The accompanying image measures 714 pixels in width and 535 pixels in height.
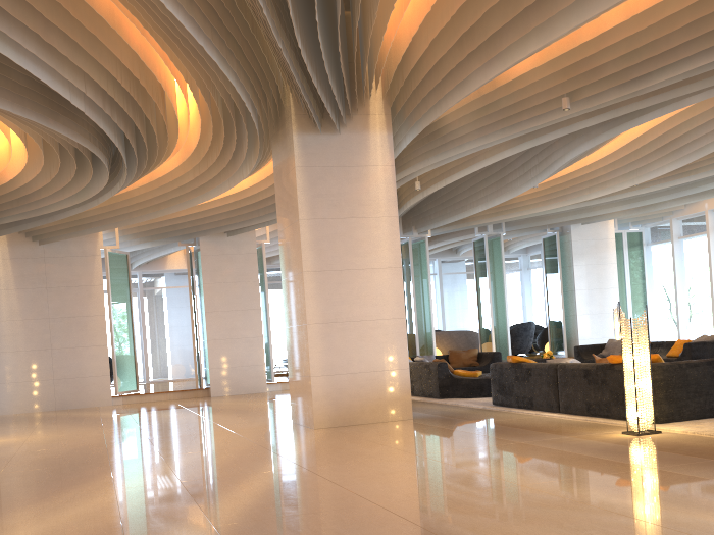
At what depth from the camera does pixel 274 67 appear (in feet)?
33.0

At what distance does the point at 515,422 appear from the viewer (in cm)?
973

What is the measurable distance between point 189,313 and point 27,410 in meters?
8.81

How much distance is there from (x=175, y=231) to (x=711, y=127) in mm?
11508

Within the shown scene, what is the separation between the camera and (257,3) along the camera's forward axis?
23.0ft

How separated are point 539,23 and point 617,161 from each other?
8.96 meters

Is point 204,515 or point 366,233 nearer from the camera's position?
point 204,515

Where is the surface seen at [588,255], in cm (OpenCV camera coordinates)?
(583, -30, 2276)

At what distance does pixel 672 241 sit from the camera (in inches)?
893

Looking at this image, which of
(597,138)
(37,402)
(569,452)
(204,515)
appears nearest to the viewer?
(204,515)

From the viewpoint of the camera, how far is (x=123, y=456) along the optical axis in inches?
365

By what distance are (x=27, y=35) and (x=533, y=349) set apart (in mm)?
22251

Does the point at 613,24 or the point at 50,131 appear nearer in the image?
the point at 613,24

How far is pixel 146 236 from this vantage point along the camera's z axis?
20807 millimetres

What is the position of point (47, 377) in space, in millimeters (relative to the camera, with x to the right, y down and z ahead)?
(-6534, 2333, 19157)

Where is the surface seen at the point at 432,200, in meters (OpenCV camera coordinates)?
(1.64, -1.44, 19.68)

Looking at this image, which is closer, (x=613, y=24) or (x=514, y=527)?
(x=514, y=527)

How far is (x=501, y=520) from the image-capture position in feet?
15.5

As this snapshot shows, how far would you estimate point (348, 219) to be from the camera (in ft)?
36.1

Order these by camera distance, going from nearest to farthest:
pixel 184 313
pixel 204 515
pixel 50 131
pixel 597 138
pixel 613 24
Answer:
pixel 204 515 → pixel 613 24 → pixel 50 131 → pixel 597 138 → pixel 184 313

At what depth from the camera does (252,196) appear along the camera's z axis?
17321mm

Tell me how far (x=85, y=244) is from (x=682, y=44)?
13997mm

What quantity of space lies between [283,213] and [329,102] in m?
1.99
